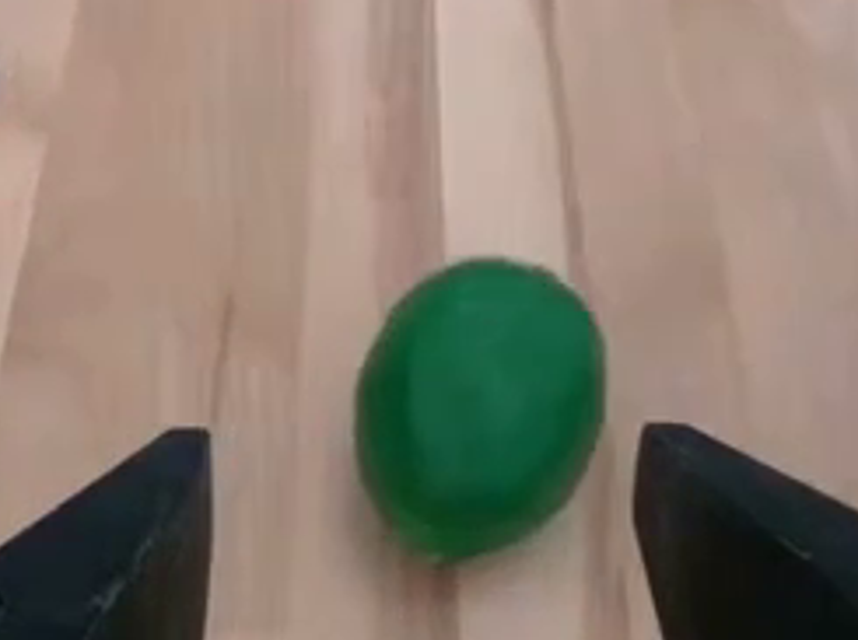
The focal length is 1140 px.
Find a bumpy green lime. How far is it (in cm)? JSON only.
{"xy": [485, 372], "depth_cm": 29.4}
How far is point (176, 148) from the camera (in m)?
0.398
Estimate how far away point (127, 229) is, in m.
0.379
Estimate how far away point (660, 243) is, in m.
0.381
